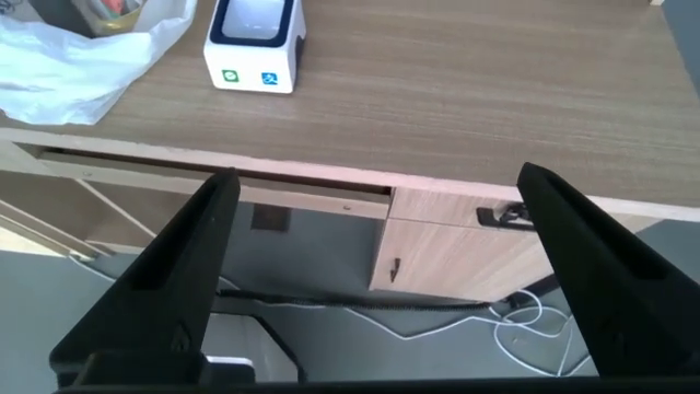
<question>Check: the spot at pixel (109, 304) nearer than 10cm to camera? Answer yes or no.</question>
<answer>Yes</answer>
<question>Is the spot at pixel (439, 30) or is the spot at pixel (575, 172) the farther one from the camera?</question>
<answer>spot at pixel (439, 30)</answer>
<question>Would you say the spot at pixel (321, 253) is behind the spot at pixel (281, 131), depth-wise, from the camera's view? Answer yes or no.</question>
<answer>Yes</answer>
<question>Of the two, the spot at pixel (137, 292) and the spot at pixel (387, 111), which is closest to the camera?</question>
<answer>spot at pixel (137, 292)</answer>
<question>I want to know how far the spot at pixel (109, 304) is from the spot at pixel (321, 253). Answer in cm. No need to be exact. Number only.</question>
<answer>101</answer>
